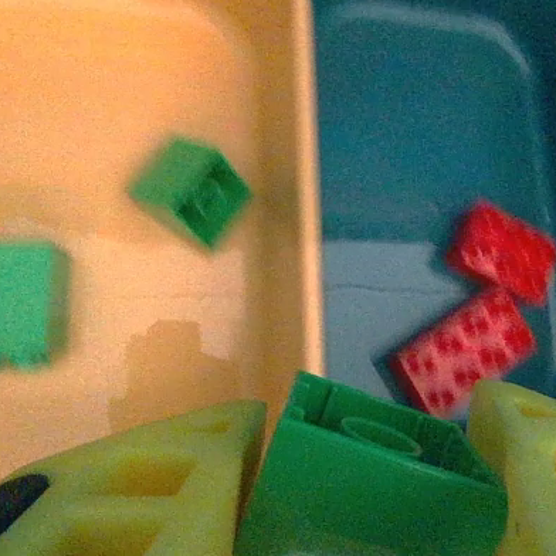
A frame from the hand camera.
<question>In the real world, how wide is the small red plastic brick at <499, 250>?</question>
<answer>3 cm</answer>
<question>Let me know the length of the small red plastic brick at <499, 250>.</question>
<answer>5 cm</answer>
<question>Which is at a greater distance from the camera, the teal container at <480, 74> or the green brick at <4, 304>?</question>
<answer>The teal container</answer>
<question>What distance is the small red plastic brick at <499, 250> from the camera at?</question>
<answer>26 cm</answer>
